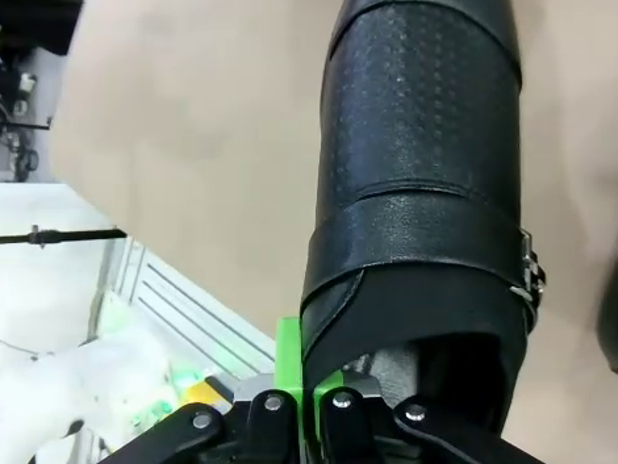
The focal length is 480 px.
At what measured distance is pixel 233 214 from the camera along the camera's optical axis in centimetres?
42.8

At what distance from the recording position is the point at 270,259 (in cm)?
41.1

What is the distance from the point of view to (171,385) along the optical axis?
641 millimetres

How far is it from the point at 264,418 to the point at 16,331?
86.2 cm

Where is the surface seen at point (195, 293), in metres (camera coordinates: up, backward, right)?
(-0.087, -0.652, -0.159)

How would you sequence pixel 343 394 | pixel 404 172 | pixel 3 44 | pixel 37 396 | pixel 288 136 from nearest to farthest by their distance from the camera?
1. pixel 343 394
2. pixel 404 172
3. pixel 288 136
4. pixel 37 396
5. pixel 3 44

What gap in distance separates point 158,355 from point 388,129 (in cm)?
61.5

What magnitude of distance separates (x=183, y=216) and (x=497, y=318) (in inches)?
15.36

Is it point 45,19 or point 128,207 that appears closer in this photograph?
point 128,207

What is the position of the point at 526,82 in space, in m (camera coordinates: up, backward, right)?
(0.101, -0.291, 0.149)

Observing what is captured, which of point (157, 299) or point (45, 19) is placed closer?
point (157, 299)

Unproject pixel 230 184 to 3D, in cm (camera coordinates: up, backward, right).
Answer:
(4.3, -42.7, -7.1)

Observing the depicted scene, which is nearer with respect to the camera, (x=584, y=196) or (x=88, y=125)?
(x=584, y=196)

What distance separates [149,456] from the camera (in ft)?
0.287

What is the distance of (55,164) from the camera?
23.14 inches

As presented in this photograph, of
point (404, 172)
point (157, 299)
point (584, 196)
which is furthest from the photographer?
point (157, 299)

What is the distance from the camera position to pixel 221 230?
0.437m

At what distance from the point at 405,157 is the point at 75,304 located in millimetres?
928

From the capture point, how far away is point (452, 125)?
0.131 metres

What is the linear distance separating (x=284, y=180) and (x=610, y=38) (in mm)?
277

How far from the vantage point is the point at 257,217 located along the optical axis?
0.414m

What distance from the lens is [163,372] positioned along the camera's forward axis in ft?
2.129

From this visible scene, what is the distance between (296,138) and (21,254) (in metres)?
0.722
